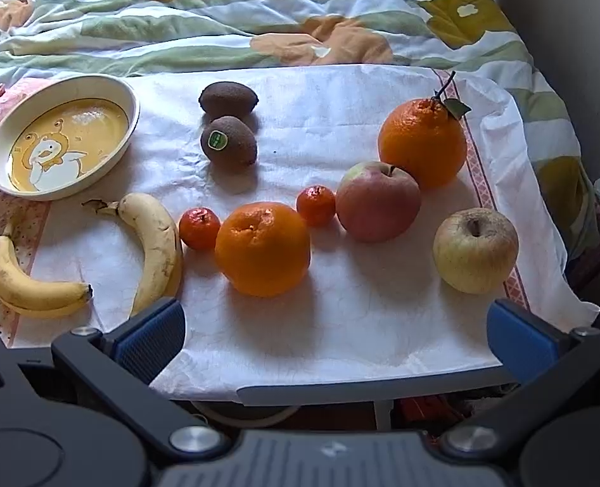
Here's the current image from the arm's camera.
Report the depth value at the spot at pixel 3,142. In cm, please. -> 49.3cm
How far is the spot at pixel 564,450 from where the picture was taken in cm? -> 5.2cm
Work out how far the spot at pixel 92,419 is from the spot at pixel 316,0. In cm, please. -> 106.8cm
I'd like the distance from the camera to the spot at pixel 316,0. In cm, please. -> 96.2cm
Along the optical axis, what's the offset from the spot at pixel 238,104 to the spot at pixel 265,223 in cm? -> -13.9cm
